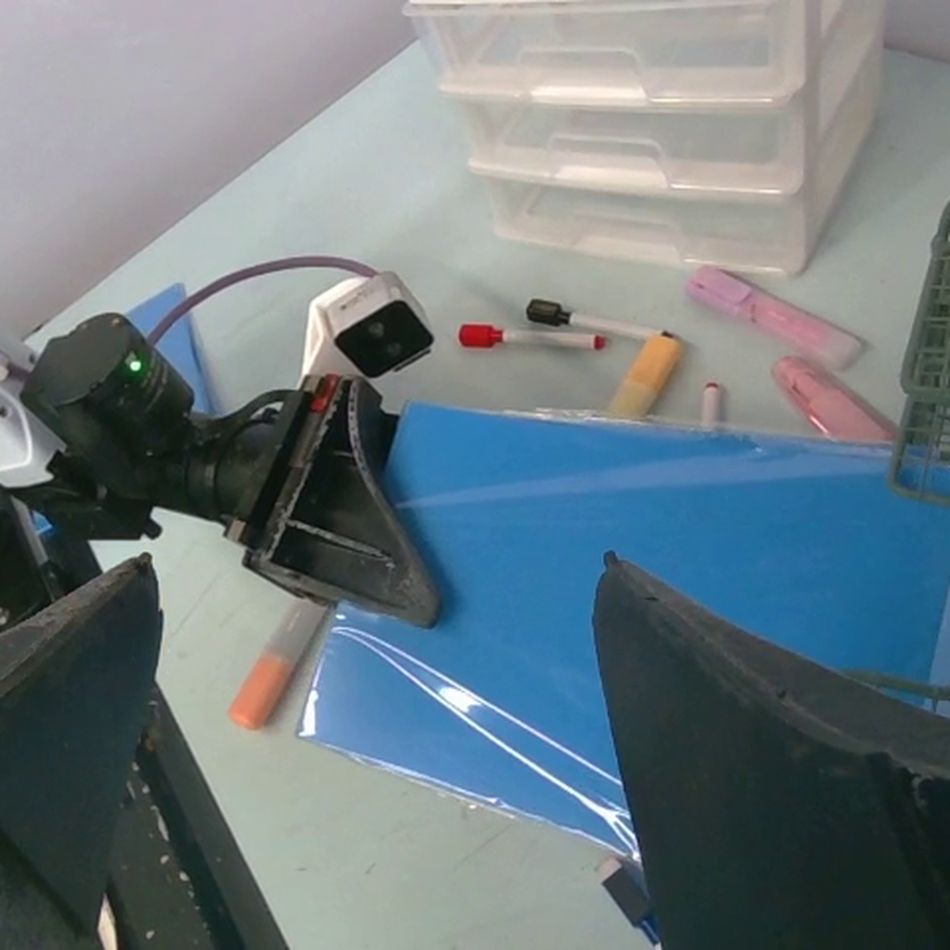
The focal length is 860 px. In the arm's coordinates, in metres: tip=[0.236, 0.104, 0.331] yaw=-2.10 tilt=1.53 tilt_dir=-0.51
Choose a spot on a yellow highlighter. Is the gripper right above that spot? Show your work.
Yellow highlighter: pixel (642, 384)
Spot straight below the gripper: (581, 834)
Gap right in the image ≈ 0.055 m
Gap up in the image ≈ 0.284 m
Image right, in the arm's axes = (cos(yaw), sin(yaw)) = (cos(-2.10), sin(-2.10)) = (-0.505, -0.863)
Image up, in the arm's axes = (-sin(yaw), cos(yaw)) = (0.863, -0.505)
Move = gap right × image right + gap up × image up = 0.055 × (-0.505, -0.863) + 0.284 × (0.863, -0.505) = (0.217, -0.191) m
Target = tip + move = (0.236, 0.104) + (0.217, -0.191) = (0.453, -0.087) m
Distance to move = √(0.217² + (-0.191)²) = 0.289 m
Lined up (within 0.02 m)? 0.289 ≥ 0.02, so no
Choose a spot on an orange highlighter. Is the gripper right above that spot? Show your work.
Orange highlighter: pixel (264, 687)
Spot straight below the gripper: (581, 834)
Gap right in the image ≈ -0.193 m
Gap up in the image ≈ 0.124 m
Image right, in the arm's axes = (cos(yaw), sin(yaw)) = (cos(-2.10), sin(-2.10)) = (-0.505, -0.863)
Image up, in the arm's axes = (-sin(yaw), cos(yaw)) = (0.863, -0.505)
Move = gap right × image right + gap up × image up = -0.193 × (-0.505, -0.863) + 0.124 × (0.863, -0.505) = (0.204, 0.104) m
Target = tip + move = (0.236, 0.104) + (0.204, 0.104) = (0.440, 0.208) m
Distance to move = √(0.204² + 0.104²) = 0.229 m
Lined up (within 0.02 m)? 0.229 ≥ 0.02, so no
